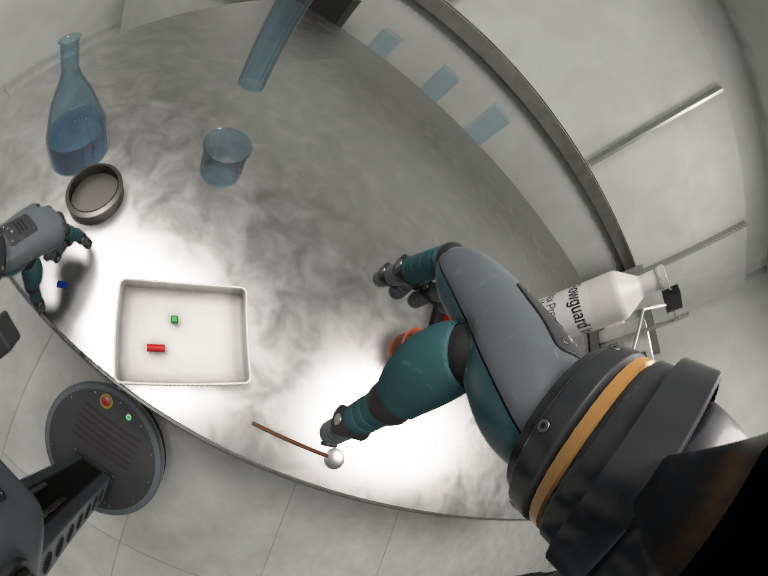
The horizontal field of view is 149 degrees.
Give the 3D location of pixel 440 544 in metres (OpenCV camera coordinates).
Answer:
(0.341, 1.546, 1.285)

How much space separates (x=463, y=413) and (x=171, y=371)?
544mm

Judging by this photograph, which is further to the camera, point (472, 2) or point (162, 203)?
point (472, 2)

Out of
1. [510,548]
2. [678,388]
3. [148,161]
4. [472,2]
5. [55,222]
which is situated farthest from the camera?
[510,548]

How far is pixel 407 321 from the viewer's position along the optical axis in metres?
0.568

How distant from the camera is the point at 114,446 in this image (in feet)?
1.757

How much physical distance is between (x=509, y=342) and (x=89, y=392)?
1094 millimetres

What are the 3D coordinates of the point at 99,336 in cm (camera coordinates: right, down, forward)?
(-35.8, 6.1, 24.5)

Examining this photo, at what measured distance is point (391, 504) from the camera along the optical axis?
0.405 m

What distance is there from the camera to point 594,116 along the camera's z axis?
133.5 centimetres

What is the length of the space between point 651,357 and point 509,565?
197.9 centimetres

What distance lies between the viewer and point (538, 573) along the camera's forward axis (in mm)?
75

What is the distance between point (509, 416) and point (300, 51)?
1.036 meters

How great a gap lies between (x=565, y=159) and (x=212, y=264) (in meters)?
1.775

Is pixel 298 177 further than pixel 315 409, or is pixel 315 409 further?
pixel 298 177

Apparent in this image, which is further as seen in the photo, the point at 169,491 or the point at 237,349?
the point at 169,491

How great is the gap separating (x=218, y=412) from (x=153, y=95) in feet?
1.959

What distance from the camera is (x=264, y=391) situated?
0.365m

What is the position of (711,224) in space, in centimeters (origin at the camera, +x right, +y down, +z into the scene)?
(280.5, -54.4, 135.1)

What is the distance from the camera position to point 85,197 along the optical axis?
0.262m

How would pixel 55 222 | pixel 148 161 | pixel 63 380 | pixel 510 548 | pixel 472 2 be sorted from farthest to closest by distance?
pixel 510 548 → pixel 472 2 → pixel 63 380 → pixel 148 161 → pixel 55 222

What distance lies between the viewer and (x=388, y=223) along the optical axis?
634 mm

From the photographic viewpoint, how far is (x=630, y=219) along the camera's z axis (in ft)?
5.742
